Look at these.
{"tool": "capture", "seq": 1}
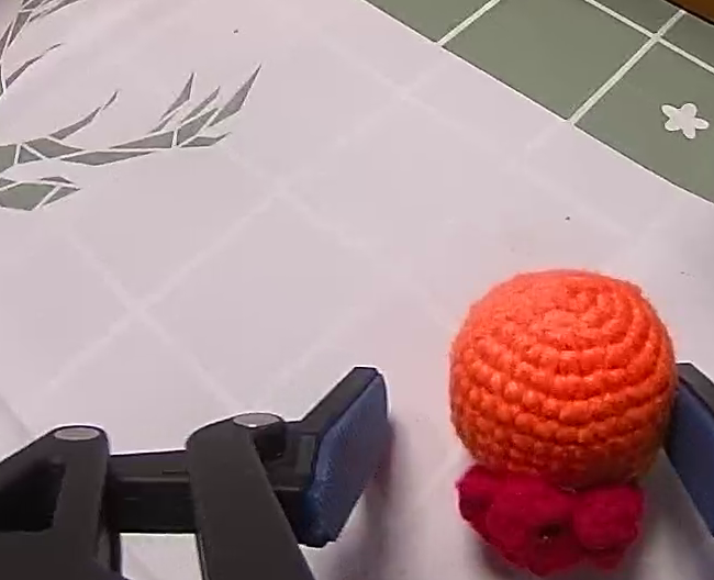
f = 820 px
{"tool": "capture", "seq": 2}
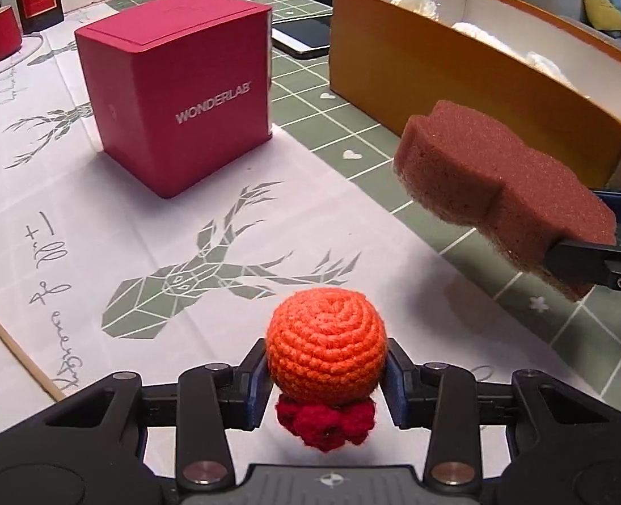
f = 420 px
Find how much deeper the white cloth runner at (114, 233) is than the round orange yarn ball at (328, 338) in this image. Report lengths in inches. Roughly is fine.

6 inches.

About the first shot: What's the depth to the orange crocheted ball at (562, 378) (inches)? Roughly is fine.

5 inches.

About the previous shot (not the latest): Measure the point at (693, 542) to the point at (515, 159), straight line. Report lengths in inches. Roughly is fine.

4 inches.

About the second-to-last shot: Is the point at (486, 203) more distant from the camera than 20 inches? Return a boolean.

False

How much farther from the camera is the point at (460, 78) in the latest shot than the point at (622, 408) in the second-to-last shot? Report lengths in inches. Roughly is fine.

6 inches.

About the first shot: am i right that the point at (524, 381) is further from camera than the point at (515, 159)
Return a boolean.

False

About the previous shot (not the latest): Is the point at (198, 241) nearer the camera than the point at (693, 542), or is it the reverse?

The point at (693, 542).

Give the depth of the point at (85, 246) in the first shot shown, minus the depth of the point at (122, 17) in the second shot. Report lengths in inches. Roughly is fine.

-3 inches.

